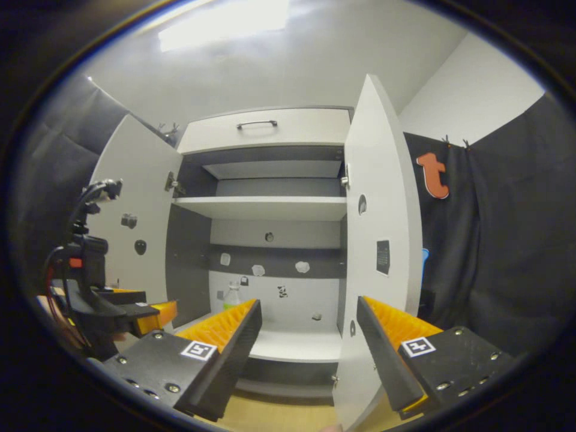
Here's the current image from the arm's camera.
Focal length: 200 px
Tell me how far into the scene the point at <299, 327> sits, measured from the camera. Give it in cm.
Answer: Approximately 58 centimeters.
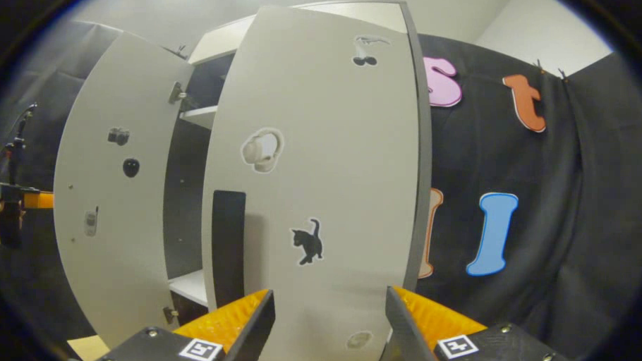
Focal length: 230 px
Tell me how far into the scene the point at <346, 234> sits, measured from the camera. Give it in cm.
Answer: Approximately 28 centimeters.
